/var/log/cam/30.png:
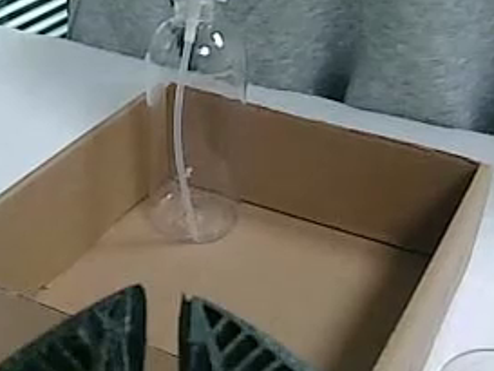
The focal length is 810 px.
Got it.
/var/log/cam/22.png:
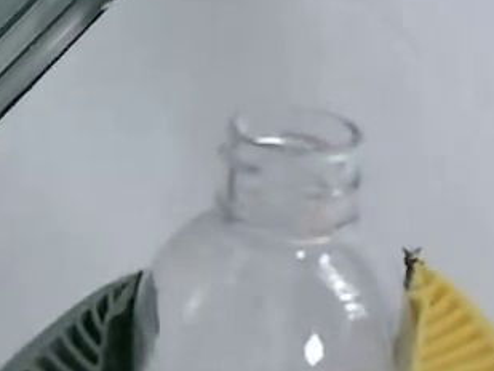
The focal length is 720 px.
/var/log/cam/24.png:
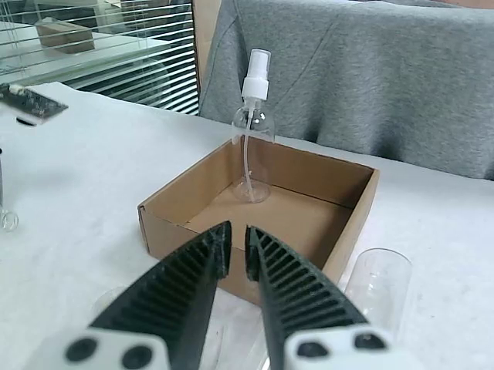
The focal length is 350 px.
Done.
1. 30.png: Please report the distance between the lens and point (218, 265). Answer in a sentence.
The depth of point (218, 265) is 35.8cm.
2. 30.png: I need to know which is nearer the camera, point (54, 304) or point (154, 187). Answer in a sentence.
In the depth comparison of point (54, 304) and point (154, 187), the closer one is point (54, 304).
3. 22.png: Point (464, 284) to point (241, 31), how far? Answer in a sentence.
As the crow flies, point (464, 284) to point (241, 31) is 14.8cm.
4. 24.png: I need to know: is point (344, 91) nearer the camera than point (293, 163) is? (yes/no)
No
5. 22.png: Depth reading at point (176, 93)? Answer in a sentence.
The estimated depth of point (176, 93) from the camera is 33.5cm.
